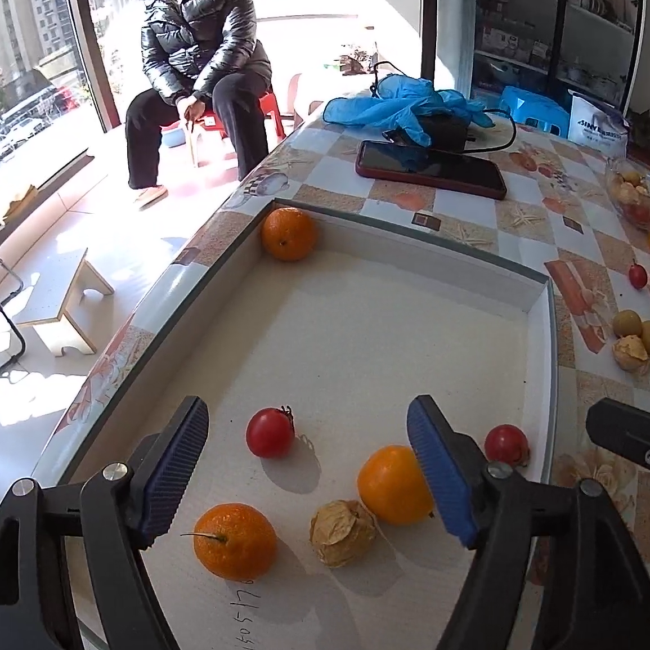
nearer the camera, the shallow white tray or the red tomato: the red tomato
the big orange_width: 0.04 m
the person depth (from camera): 0.99 m
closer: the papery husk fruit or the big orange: the papery husk fruit
